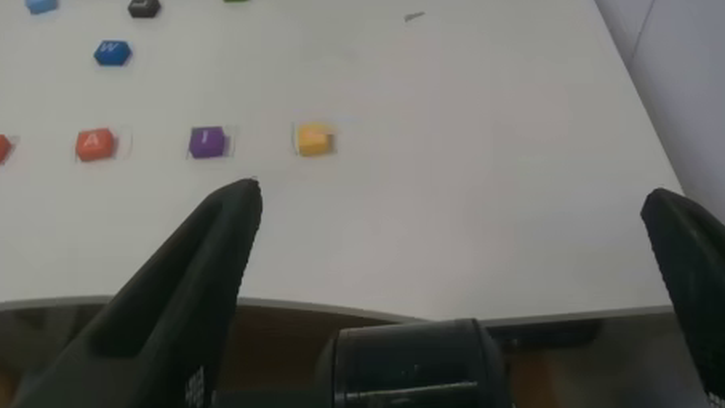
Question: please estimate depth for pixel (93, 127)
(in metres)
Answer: 0.603 metres

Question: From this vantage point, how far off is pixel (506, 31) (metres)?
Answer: 0.644 metres

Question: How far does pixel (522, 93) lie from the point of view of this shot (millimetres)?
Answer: 575 millimetres

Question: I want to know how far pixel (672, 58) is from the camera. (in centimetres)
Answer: 52.1 centimetres

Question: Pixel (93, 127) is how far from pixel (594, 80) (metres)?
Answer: 0.565 metres

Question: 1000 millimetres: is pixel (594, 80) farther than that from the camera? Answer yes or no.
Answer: No

